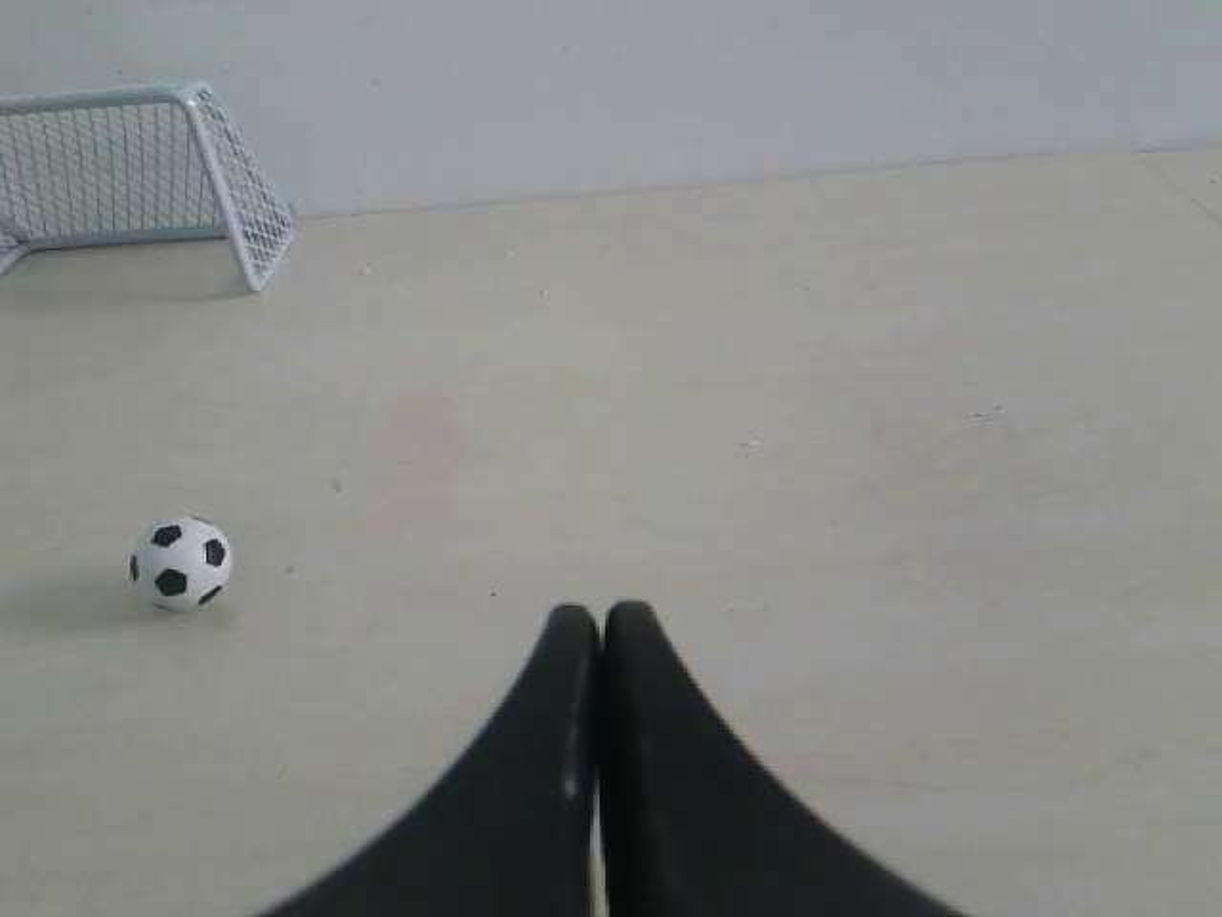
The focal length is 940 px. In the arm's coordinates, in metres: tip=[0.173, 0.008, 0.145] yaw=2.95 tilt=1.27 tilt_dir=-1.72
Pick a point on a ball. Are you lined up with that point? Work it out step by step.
Ball: pixel (178, 562)
Going straight down, the gripper lands: below the image
Offset right in the image ~ -0.173 m
Offset up in the image ~ 0.169 m
Image right, in the arm's axes = (cos(yaw), sin(yaw)) = (cos(2.95), sin(2.95)) = (-0.982, 0.190)
Image up, in the arm's axes = (-sin(yaw), cos(yaw)) = (-0.190, -0.982)
Move = offset right * image right + offset up * image up = -0.173 * (-0.982, 0.190) + 0.169 * (-0.190, -0.982) = (0.138, -0.199) m
Target = tip + move = (0.173, 0.008) + (0.138, -0.199) = (0.311, -0.191) m
Distance to move = sqrt(0.138**2 + (-0.199)**2) = 0.242 m
Lined up (within 0.02 m)? 0.242 >= 0.02, so no
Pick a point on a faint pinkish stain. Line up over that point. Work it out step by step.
Faint pinkish stain: pixel (424, 430)
Going straight down, the gripper lands: below the image
Offset right in the image ~ -0.107 m
Offset up in the image ~ 0.282 m
Image right, in the arm's axes = (cos(yaw), sin(yaw)) = (cos(2.95), sin(2.95)) = (-0.982, 0.190)
Image up, in the arm's axes = (-sin(yaw), cos(yaw)) = (-0.190, -0.982)
Move = offset right * image right + offset up * image up = -0.107 * (-0.982, 0.190) + 0.282 * (-0.190, -0.982) = (0.051, -0.297) m
Target = tip + move = (0.173, 0.008) + (0.051, -0.297) = (0.224, -0.289) m
Distance to move = sqrt(0.051**2 + (-0.297)**2) = 0.301 m
Already lined up (within 0.02 m)? 0.301 >= 0.02, so no
